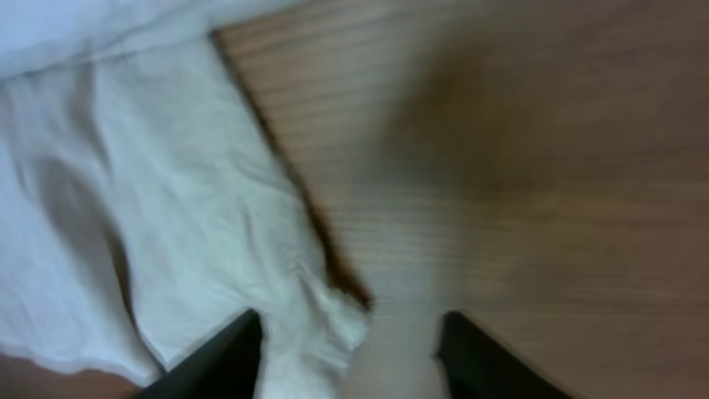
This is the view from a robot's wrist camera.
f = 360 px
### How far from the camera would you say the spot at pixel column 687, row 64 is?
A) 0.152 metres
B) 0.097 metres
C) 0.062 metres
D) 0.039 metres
A

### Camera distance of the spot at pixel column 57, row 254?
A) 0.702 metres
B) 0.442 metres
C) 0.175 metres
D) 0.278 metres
D

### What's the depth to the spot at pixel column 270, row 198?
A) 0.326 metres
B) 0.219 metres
B

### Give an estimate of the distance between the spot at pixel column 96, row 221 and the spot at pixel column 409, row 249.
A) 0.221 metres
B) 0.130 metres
A

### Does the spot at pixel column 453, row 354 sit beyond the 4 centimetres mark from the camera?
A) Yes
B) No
A

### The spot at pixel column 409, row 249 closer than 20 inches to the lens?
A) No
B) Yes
B

